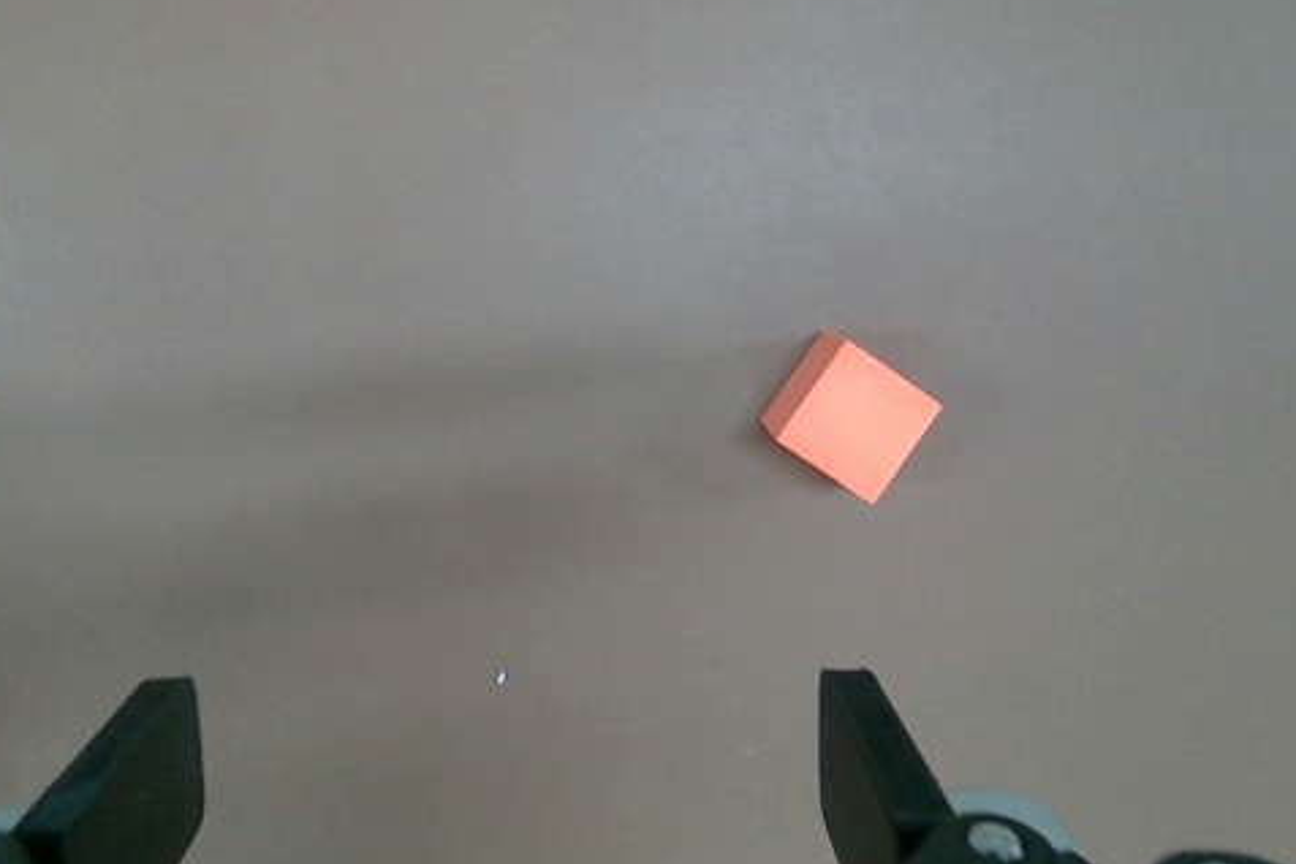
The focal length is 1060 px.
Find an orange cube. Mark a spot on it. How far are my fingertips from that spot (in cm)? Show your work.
Where the fingertips would meet: at (510, 691), depth ≈ 16.4 cm
Orange cube: at (851, 419), depth ≈ 52.3 cm
Ahead = object depth - fingertip depth = 52.3 - 16.4 = 35.9 cm
Right of the fingertips ≈ 14.6 cm
Down from the fingertips ≈ -0.5 cm
Total distance = √(ahead² + right² + down²) = √(35.9² + 14.6² + (-0.5)²) = 38.8 cm
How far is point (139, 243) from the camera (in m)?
0.592
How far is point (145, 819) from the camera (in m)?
0.130
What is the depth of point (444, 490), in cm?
59.3
